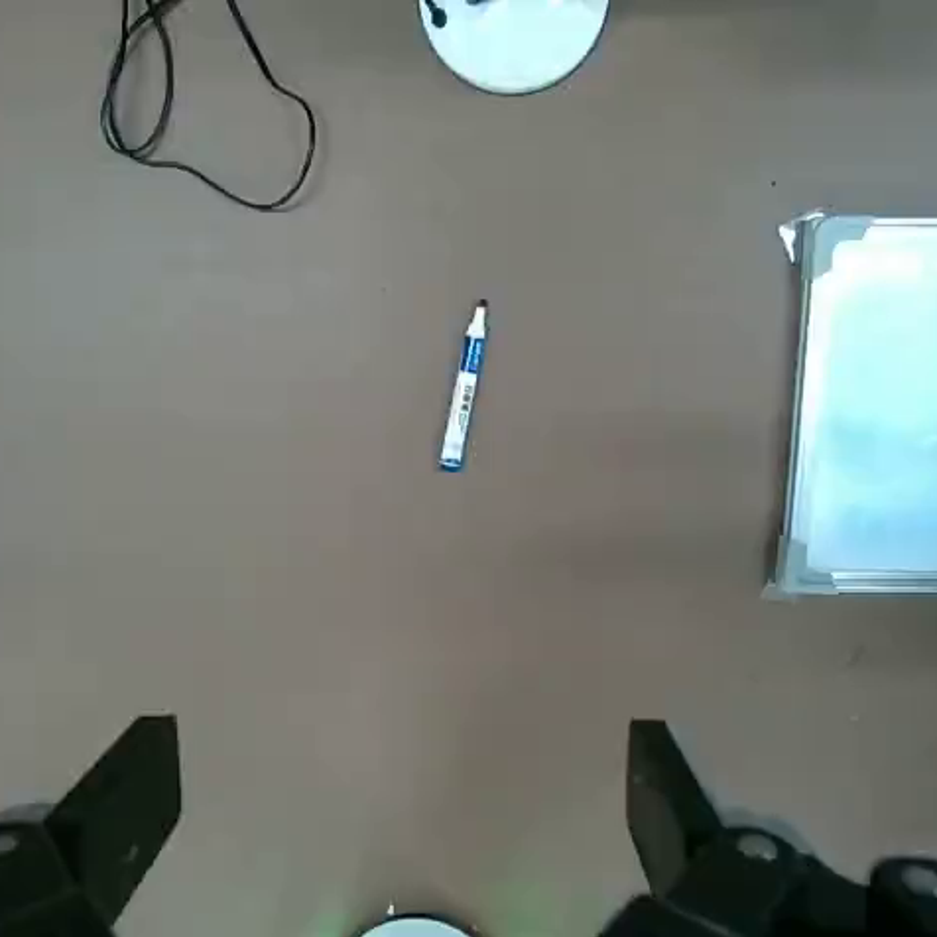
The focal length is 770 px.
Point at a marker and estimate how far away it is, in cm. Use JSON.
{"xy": [473, 345], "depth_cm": 59.5}
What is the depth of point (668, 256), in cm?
59.1
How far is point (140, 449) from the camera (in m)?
0.625
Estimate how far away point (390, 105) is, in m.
0.575
